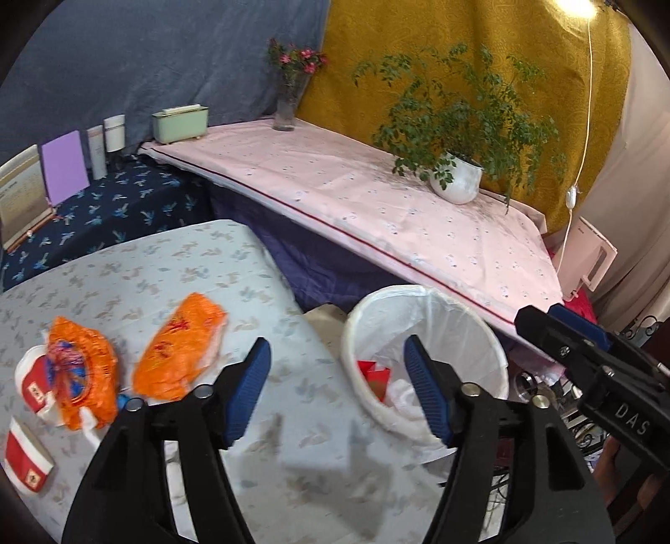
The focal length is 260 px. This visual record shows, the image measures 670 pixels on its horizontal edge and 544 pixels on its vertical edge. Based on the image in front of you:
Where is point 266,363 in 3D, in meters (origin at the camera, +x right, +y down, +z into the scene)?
(-0.032, 0.041, 0.109)

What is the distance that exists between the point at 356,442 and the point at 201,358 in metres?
0.178

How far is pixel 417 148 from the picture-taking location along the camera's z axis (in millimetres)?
607

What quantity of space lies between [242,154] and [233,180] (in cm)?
20.1

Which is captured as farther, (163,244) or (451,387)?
(163,244)

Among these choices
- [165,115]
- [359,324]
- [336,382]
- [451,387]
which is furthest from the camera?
[165,115]

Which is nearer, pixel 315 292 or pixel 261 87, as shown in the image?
pixel 315 292

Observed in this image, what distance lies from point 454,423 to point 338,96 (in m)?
1.192

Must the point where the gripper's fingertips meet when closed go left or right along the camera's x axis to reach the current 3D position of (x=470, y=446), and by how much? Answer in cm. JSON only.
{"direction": "right", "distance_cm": 3.6}

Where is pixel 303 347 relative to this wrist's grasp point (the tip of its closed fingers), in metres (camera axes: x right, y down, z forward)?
(-0.038, 0.054, 0.160)

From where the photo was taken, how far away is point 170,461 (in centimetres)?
15.4

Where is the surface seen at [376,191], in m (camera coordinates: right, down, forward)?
(0.100, -0.199, 0.615)

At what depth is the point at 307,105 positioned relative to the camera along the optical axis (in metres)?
1.025

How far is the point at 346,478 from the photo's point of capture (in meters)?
0.186

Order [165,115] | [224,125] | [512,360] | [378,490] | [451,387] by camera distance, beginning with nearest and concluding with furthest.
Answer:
[451,387]
[378,490]
[512,360]
[165,115]
[224,125]

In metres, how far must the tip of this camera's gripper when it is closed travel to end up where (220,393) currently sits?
0.069

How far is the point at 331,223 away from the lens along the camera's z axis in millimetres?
458

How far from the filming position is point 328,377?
0.874 ft

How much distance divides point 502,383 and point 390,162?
2.670 ft

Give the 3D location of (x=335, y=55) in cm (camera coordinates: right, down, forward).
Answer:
(-0.1, -90.2, 79.1)

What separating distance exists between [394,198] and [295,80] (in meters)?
0.730

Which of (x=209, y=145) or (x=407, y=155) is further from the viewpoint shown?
(x=209, y=145)

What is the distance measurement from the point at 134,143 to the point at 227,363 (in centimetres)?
93.4

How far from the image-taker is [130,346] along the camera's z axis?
227 millimetres

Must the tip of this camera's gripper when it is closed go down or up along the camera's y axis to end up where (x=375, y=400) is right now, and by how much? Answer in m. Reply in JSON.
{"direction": "down", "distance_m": 0.097}

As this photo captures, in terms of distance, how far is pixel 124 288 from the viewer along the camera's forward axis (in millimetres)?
281

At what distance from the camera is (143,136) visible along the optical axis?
656mm
